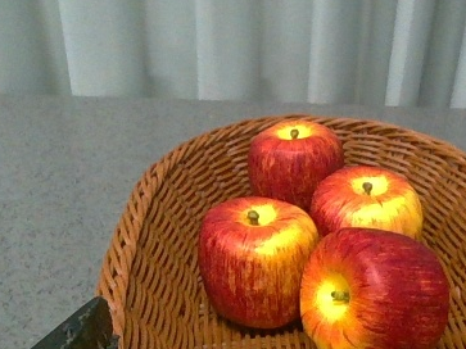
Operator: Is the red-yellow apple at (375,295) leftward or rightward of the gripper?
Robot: Should be right.
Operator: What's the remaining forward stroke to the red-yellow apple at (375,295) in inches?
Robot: Estimated 3.6 inches.
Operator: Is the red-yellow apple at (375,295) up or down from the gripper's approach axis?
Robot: It's down in the gripper's frame.
